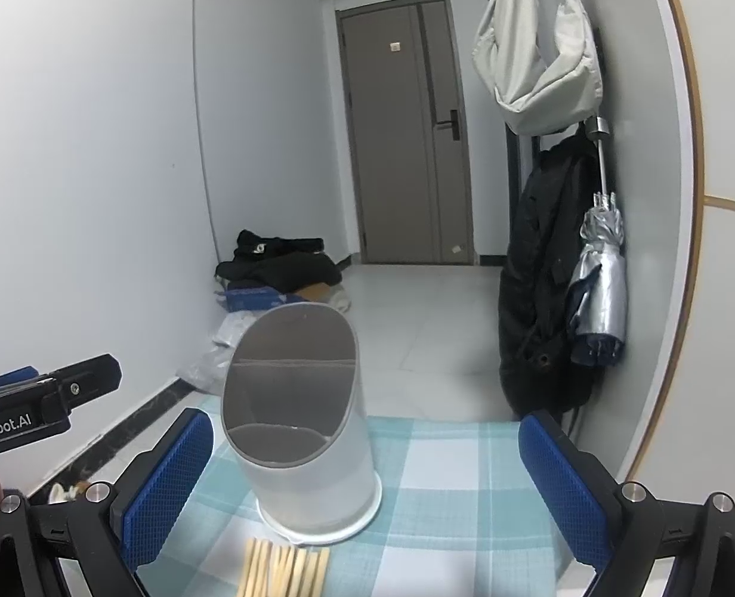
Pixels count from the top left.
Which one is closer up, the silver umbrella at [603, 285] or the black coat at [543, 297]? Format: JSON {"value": "silver umbrella"}
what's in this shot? A gripper's two blue-padded fingers over a checked cloth with a translucent holder and some wooden sticks, with a hallway, a door and hanging items behind.
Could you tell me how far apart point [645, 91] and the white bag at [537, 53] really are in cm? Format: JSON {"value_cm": 21.0}
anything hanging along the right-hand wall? Yes, several things.
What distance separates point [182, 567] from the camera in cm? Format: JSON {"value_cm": 22.5}
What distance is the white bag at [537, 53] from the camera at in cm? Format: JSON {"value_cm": 41.6}
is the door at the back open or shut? Shut.
